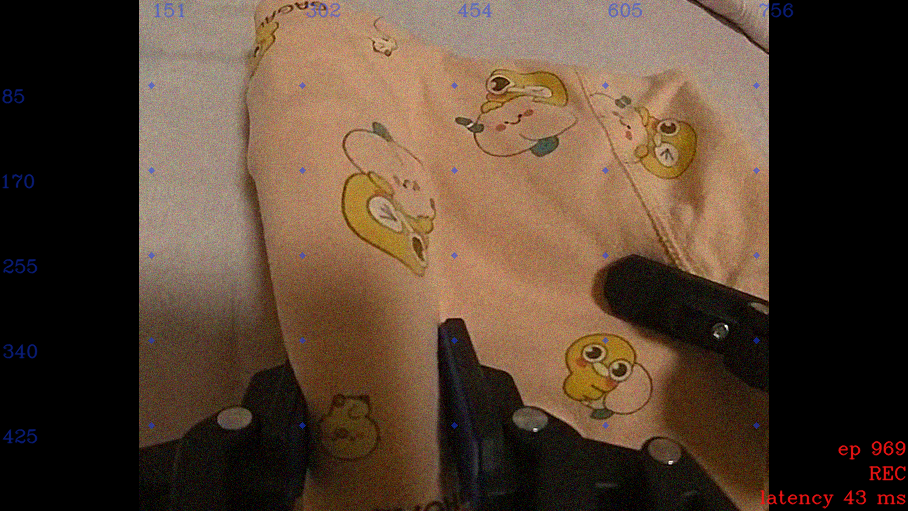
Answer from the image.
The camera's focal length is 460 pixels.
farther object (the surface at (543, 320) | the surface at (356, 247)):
the surface at (543, 320)
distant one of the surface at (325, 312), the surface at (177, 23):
the surface at (177, 23)
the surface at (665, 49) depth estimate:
11.2 in
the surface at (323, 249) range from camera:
3.7 in
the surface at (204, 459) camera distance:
2.4 in
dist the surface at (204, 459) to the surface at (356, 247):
2.0 in
